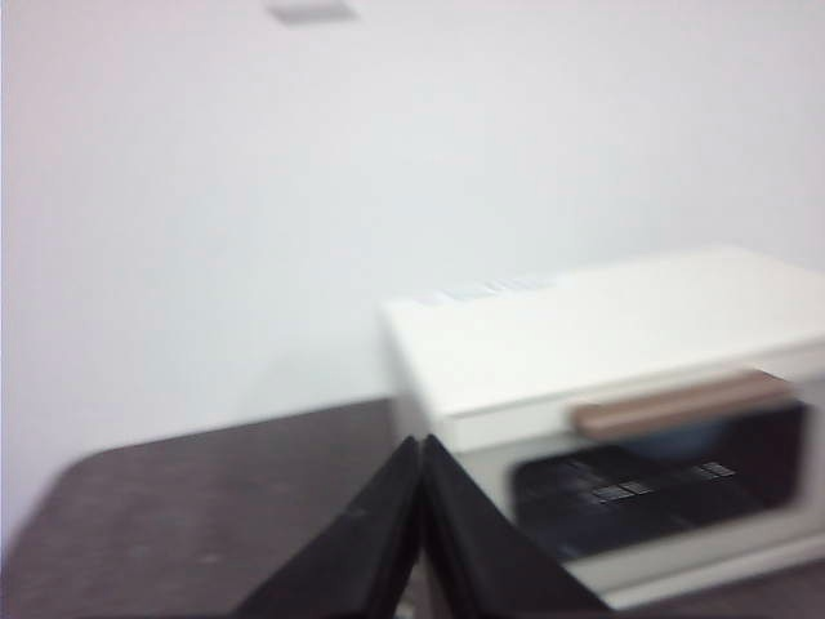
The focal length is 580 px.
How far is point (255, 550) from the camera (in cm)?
54.7
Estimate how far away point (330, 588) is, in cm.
7.2
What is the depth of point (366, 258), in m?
0.738
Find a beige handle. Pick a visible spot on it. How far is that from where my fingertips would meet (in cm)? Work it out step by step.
Where the fingertips would meet: pixel (427, 451), depth ≈ 12.3 cm
Beige handle: pixel (726, 396), depth ≈ 35.0 cm
Forward = object depth - fingertip depth = 35.0 - 12.3 = 22.7 cm
Right of the fingertips ≈ 18.0 cm
Down from the fingertips ≈ 2.2 cm
Total distance = √(forward² + right² + down²) = √(22.7² + 18.0² + 2.2²) = 29.1 cm
